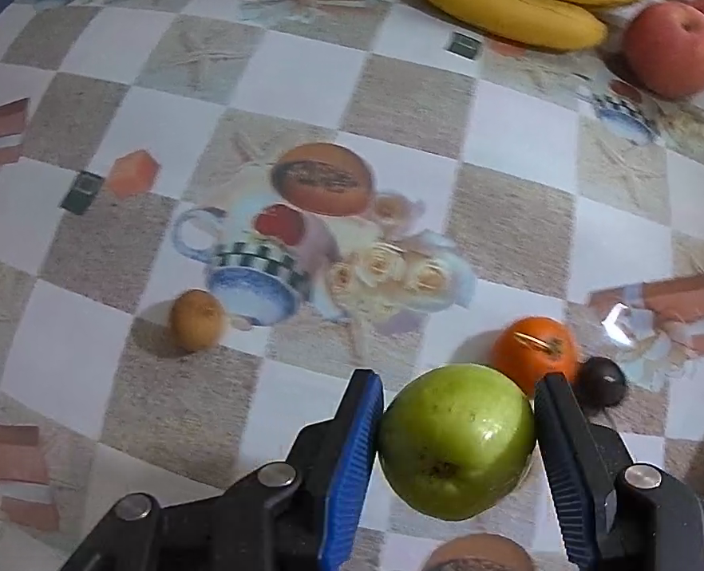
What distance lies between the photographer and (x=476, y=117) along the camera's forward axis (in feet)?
0.826

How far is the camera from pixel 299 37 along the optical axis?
0.268 m

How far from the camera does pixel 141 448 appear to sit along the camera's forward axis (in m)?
0.193

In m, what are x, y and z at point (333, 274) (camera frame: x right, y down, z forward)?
(-0.009, -0.005, 0.223)

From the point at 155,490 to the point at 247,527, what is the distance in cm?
14.8

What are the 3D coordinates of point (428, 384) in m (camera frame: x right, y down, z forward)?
(0.016, 0.022, 0.103)

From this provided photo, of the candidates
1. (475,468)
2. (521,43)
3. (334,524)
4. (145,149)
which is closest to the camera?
(334,524)

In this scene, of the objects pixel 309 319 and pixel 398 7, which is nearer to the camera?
pixel 309 319

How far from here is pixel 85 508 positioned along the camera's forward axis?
18.2 centimetres

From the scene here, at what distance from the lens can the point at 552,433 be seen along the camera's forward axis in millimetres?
90

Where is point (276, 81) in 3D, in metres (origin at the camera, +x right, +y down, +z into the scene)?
(-0.046, -0.112, 0.256)

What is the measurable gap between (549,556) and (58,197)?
0.982 feet

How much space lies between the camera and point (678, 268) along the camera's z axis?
228 millimetres

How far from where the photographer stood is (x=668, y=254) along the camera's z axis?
230 mm

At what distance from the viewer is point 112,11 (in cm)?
27.3

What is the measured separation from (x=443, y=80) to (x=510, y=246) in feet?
0.352

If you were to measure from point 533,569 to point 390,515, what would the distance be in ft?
0.226

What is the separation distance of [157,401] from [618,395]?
204mm

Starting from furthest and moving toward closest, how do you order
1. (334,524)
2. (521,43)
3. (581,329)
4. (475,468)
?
(521,43), (581,329), (475,468), (334,524)

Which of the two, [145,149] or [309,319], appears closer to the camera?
[309,319]

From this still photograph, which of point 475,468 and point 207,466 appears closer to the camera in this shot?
point 475,468

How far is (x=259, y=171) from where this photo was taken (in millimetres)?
239

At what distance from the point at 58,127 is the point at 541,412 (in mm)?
288
